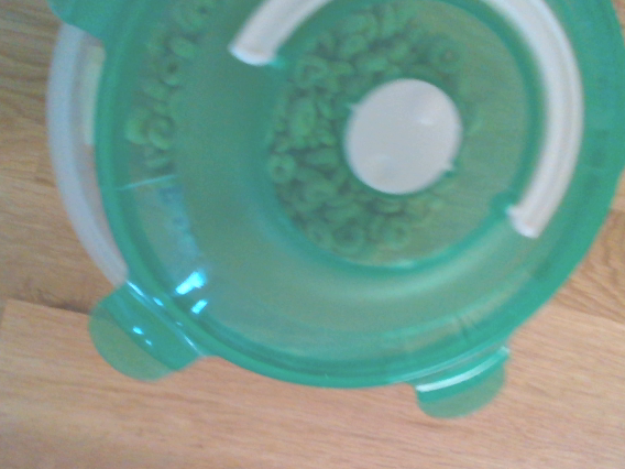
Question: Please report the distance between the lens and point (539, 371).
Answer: About 31.4 centimeters.

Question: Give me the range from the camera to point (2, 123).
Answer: About 26.8 centimeters.

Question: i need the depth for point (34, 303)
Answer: About 28.1 centimeters.

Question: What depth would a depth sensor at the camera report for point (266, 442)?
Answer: About 30.3 centimeters.

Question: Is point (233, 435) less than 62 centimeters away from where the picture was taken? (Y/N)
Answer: Y.

